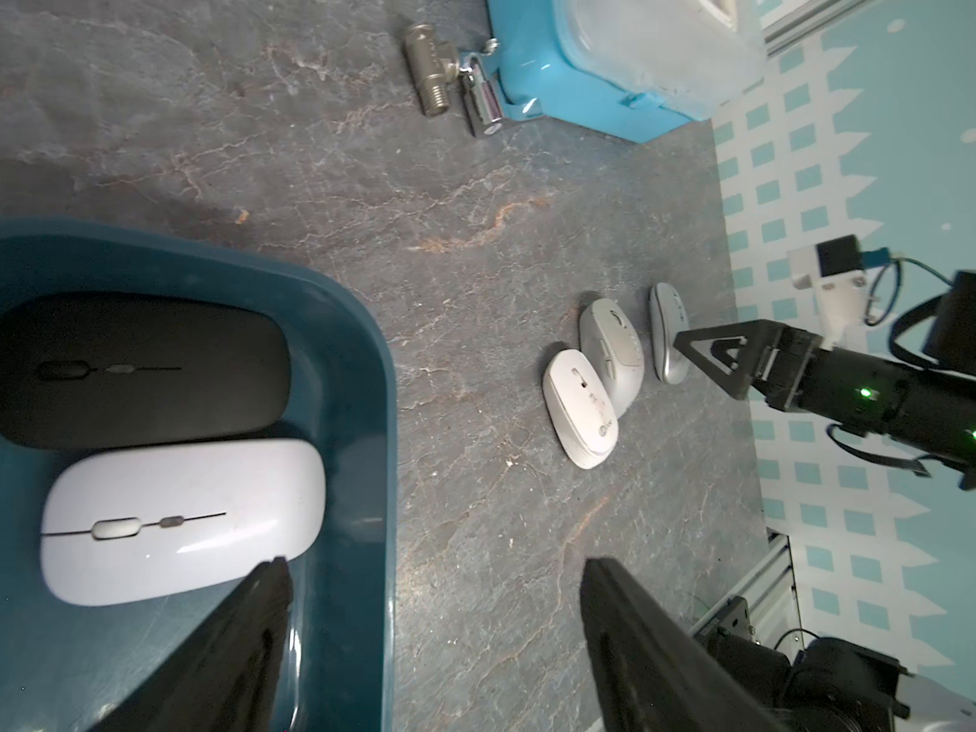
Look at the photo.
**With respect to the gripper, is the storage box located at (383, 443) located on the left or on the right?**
Left.

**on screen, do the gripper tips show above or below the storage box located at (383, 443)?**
Below.

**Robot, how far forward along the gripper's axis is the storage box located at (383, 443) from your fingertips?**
90 mm.

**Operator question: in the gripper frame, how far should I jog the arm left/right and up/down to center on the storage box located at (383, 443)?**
Left 21 mm, down 32 mm.

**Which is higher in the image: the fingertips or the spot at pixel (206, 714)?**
The fingertips.

